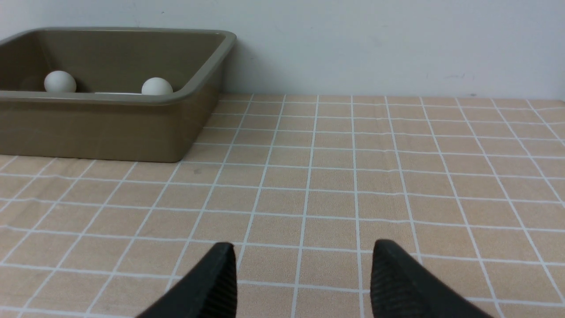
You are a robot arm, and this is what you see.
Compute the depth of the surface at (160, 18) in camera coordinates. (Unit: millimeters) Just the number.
558
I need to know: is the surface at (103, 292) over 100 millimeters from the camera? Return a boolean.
True
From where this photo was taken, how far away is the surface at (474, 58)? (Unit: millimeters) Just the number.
549
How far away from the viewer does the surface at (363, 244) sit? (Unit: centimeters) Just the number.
33.8
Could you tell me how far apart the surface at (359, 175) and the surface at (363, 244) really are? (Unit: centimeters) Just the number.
10.2
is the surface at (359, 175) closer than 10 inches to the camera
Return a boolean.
False
